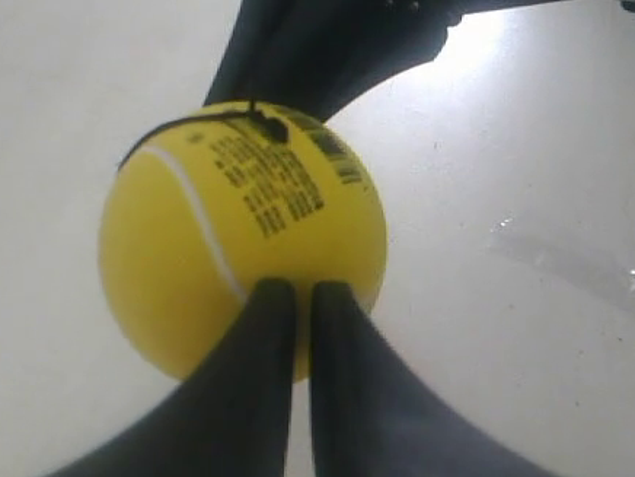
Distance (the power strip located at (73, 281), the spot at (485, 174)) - power strip not visible
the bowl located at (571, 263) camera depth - no bowl in this image
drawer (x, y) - not in this picture
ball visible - yes
